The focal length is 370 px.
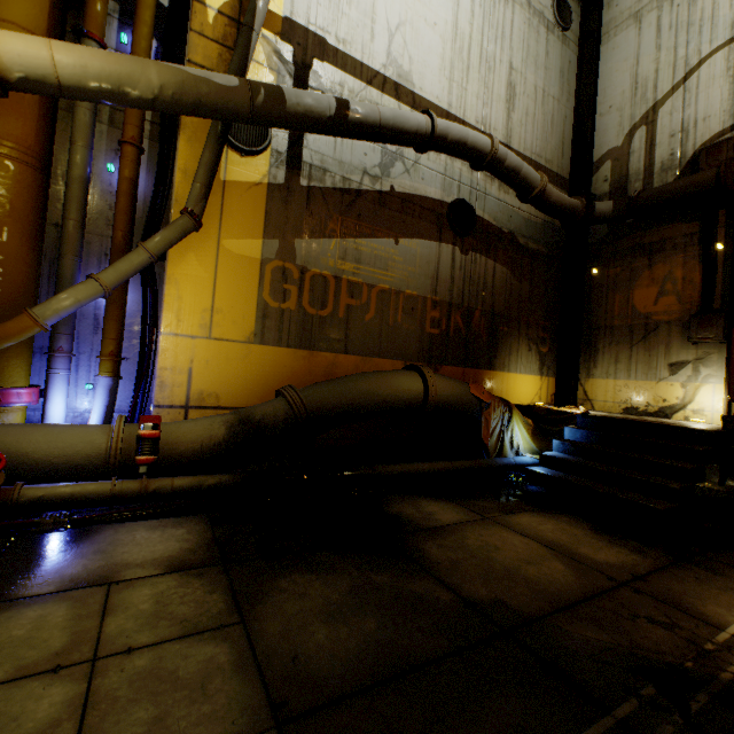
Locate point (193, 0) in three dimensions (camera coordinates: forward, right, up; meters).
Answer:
(5.43, -2.57, 5.42)

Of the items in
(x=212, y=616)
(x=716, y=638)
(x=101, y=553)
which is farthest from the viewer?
(x=101, y=553)

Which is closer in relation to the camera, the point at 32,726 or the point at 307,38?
the point at 32,726

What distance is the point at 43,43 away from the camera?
3689mm

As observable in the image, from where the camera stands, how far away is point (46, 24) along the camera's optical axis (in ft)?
14.7

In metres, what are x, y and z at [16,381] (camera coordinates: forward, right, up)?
(4.46, -4.26, -0.17)

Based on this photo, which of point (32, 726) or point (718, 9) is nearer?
point (32, 726)

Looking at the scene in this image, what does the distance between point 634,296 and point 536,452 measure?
15.2ft

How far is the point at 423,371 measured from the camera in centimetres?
620

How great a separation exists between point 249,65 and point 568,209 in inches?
269

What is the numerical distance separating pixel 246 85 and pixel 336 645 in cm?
592

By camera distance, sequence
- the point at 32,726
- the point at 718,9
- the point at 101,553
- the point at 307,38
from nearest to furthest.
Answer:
the point at 32,726, the point at 101,553, the point at 307,38, the point at 718,9

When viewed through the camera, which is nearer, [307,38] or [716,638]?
[716,638]

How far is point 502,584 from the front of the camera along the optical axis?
9.73 ft

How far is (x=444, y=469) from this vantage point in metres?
5.80

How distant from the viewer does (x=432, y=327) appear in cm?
780

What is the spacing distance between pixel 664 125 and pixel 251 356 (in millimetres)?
10494

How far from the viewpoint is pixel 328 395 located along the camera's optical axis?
17.4ft

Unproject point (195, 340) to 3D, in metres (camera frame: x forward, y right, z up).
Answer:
(5.52, -2.58, 0.41)

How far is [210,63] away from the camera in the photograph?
5.56 metres

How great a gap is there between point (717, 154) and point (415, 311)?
6.81 meters

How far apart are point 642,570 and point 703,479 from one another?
2.87m

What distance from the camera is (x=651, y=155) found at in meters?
8.58
